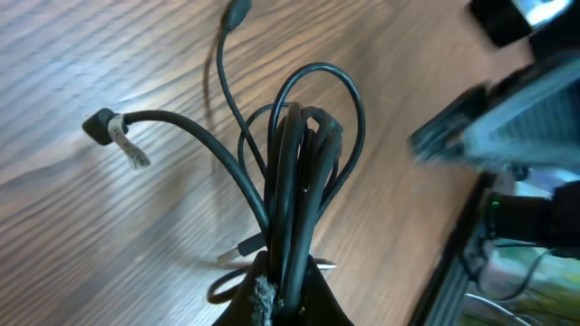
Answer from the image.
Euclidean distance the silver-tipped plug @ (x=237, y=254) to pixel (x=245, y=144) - 0.08 meters
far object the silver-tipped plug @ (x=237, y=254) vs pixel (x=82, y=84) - the silver-tipped plug @ (x=237, y=254)
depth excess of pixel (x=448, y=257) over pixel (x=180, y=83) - 0.19 meters
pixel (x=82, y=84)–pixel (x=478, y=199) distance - 0.49 meters
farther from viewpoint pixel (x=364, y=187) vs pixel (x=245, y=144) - pixel (x=364, y=187)
